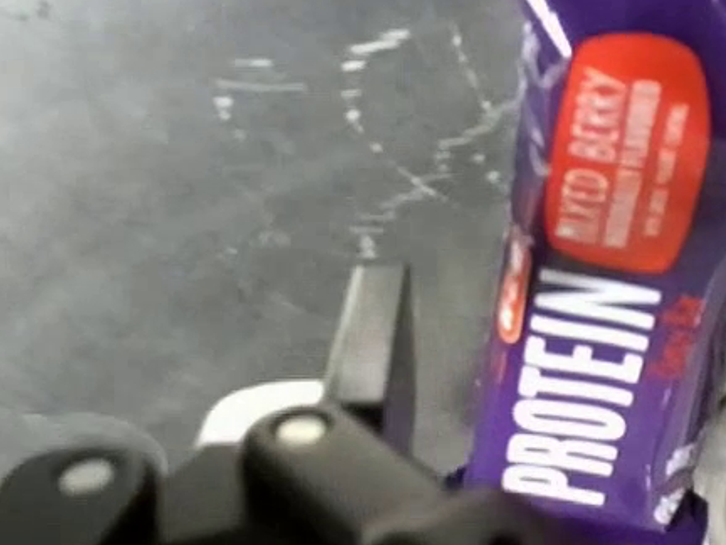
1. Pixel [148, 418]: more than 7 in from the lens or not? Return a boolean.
True
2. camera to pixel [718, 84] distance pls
5.7 in.
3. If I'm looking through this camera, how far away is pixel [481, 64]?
6.8 in or so.
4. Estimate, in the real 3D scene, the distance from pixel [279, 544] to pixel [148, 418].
About 5.7 in, straight-line.
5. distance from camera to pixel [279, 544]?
4.4 in or so.
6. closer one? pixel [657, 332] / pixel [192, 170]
Pixel [657, 332].
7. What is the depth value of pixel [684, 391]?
Looks like 7.2 in.
